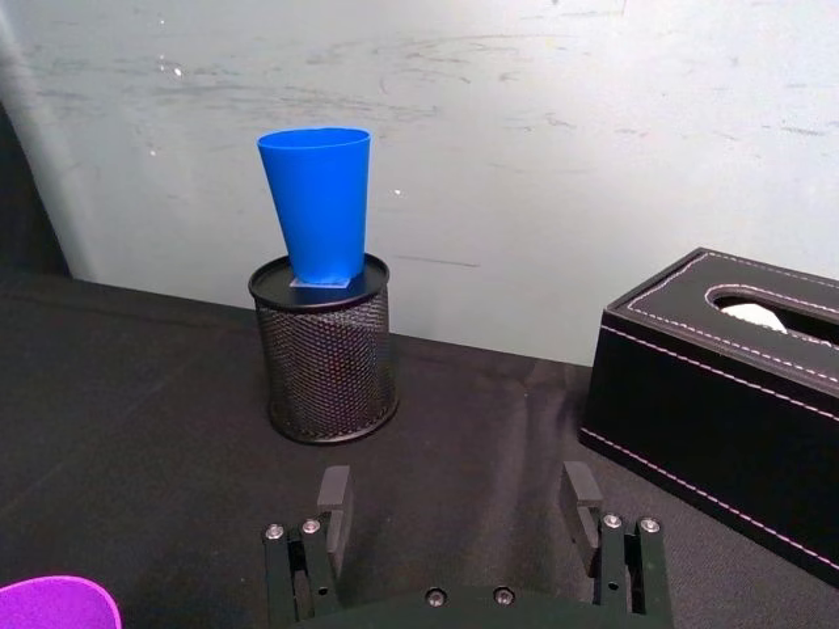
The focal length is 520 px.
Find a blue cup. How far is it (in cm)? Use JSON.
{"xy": [316, 199], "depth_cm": 27.8}
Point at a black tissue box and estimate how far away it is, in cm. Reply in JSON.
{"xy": [721, 393], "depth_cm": 24.3}
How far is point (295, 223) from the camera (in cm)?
28.9
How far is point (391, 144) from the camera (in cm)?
64.0
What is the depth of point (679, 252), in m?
0.577
